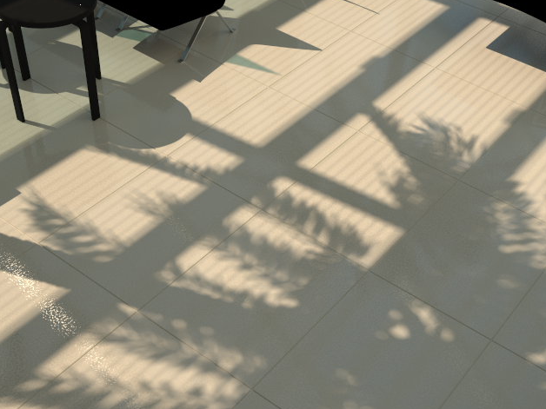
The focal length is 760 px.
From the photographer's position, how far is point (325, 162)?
5308 mm

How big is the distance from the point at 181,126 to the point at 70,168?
0.87m

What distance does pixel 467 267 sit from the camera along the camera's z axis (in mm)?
4640

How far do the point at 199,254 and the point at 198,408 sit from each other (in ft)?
3.61

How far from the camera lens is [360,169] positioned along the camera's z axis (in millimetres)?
5277

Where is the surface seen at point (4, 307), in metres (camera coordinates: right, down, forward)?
(-1.49, 0.57, 4.15)

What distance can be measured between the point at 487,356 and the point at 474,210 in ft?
3.99

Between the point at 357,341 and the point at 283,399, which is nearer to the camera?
the point at 283,399

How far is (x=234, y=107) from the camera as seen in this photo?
18.8 feet

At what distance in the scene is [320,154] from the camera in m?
5.38

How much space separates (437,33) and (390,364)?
3.62m

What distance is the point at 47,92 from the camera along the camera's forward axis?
5713 millimetres

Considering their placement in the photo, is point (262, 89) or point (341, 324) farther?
point (262, 89)

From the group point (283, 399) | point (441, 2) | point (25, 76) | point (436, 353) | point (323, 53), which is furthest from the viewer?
point (441, 2)

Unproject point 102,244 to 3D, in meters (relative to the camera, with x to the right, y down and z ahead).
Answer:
(-1.03, 0.24, 4.57)

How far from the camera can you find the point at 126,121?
5.51 meters

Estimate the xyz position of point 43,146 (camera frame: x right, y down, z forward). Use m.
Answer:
(-1.56, -0.39, 5.24)

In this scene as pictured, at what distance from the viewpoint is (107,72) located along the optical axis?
19.6 feet

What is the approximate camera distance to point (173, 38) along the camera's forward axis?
639 cm

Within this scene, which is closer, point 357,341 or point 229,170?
point 357,341

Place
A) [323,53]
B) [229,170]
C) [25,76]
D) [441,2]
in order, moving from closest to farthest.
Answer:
[229,170] → [25,76] → [323,53] → [441,2]

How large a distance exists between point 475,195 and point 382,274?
104cm

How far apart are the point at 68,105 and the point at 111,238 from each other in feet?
4.71
